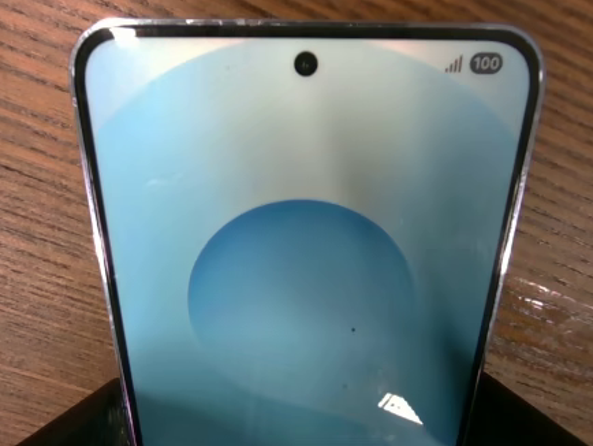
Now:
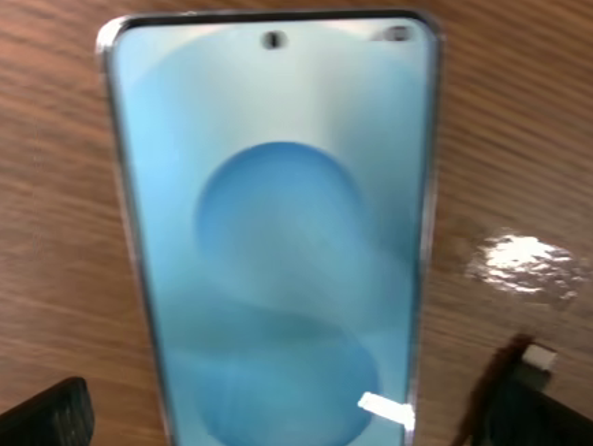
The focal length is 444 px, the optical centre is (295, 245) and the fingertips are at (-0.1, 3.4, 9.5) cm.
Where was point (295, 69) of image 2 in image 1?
[333, 104]
